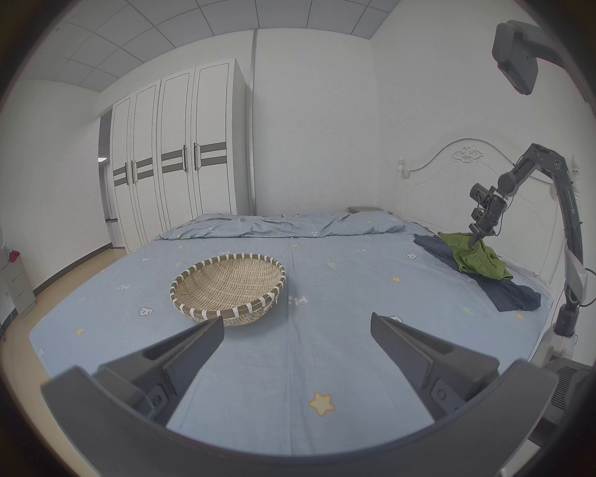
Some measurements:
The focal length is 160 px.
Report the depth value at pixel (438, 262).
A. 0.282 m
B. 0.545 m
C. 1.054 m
B
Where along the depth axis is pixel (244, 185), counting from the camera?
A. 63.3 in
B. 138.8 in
A
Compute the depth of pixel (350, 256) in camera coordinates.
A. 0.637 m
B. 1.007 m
A
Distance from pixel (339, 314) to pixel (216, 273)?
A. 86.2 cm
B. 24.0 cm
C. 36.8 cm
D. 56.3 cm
C
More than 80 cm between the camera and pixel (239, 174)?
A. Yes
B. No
A
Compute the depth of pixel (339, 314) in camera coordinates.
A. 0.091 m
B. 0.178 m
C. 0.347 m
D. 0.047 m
C
